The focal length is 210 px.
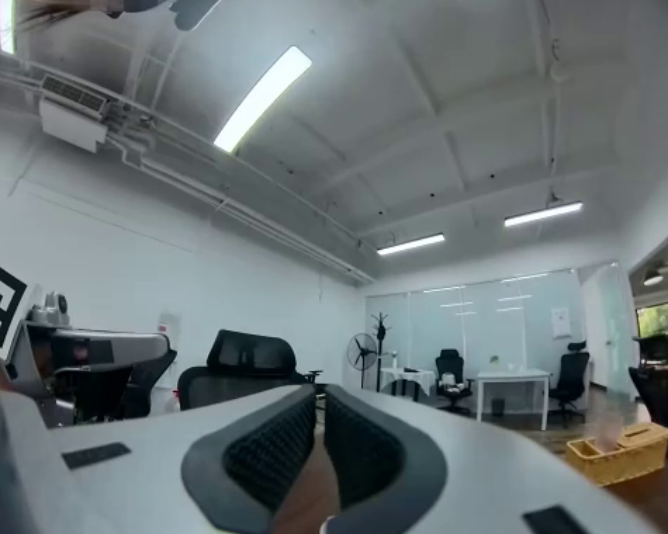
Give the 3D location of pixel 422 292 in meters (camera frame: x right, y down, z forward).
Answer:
(1.800, 0.512, 4.136)

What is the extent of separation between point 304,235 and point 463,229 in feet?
10.353

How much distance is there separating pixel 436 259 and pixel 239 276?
3713 millimetres

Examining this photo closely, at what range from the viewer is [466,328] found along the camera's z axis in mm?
3353

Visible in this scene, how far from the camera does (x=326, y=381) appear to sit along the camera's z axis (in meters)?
3.650

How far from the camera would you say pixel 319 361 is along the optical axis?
3.664m

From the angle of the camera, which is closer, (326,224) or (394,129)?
(394,129)

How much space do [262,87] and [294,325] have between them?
319.7 centimetres

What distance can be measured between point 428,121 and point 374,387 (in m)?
4.472

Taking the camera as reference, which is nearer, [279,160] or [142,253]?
[142,253]

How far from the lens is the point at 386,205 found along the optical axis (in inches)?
154.05

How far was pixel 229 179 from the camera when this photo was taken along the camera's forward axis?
279.5cm

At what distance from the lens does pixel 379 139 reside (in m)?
2.639

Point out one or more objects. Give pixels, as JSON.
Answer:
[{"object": "container", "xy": [619, 458]}]

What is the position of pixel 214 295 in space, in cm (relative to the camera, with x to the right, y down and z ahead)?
(-159.2, 37.2, 256.1)

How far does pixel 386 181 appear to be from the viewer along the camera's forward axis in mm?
3343

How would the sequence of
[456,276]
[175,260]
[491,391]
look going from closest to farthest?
[175,260]
[491,391]
[456,276]

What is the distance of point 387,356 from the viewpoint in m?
3.997
